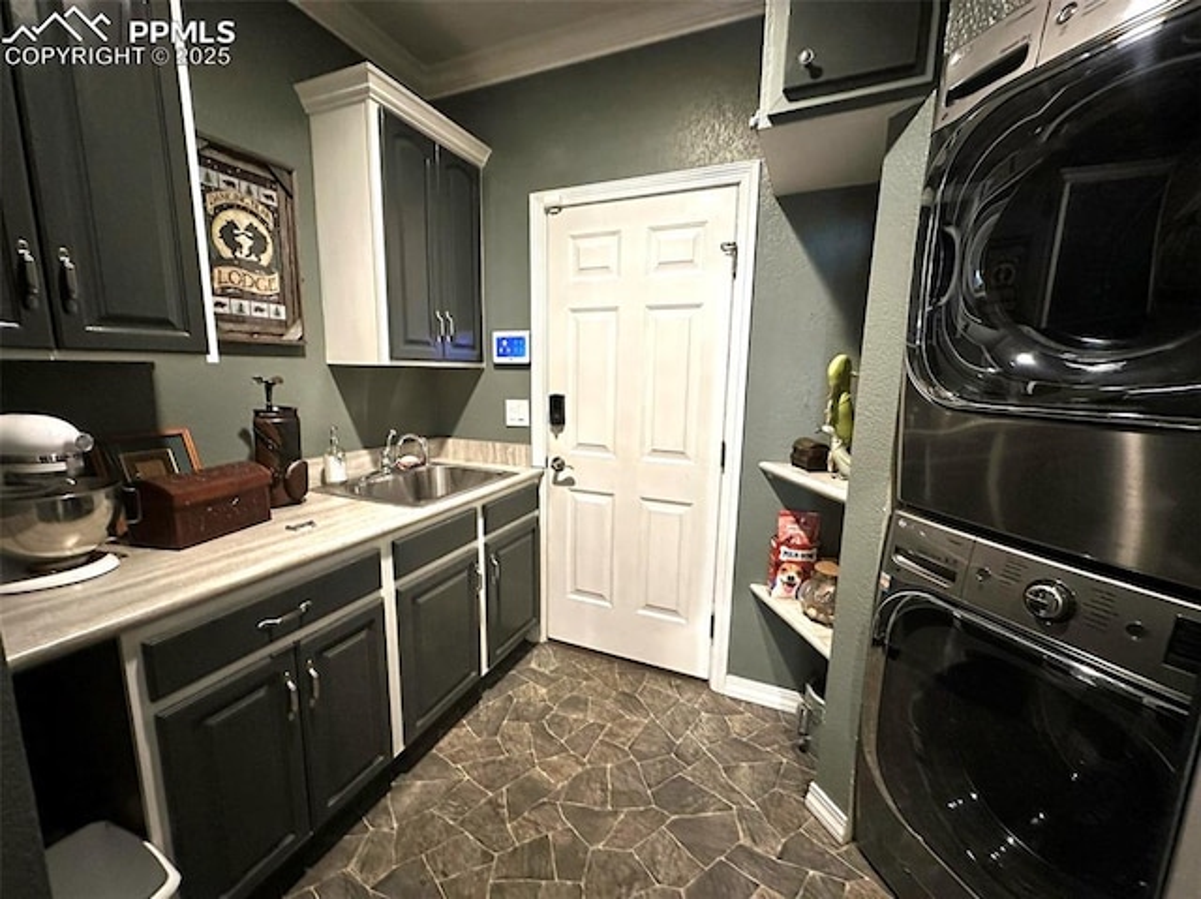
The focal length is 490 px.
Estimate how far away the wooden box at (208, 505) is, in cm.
126.8
